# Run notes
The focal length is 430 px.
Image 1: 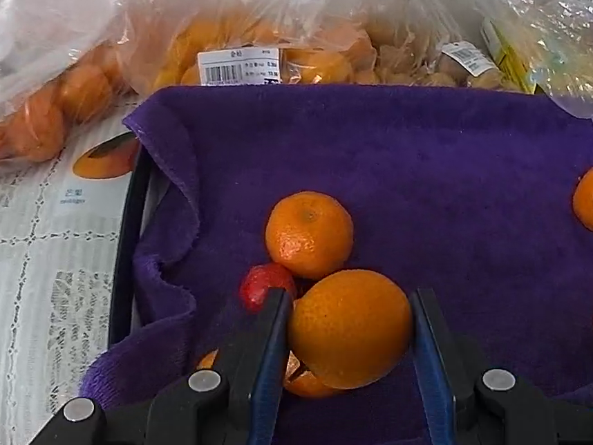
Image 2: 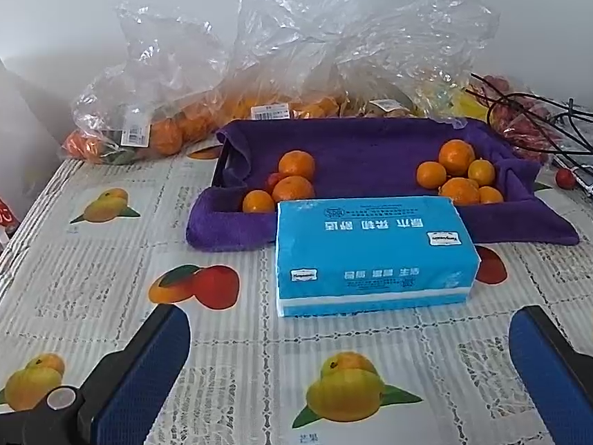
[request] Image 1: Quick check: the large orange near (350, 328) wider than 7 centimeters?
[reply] no
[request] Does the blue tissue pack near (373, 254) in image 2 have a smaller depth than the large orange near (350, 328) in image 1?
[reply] no
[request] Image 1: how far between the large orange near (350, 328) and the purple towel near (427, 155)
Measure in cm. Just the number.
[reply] 18.6
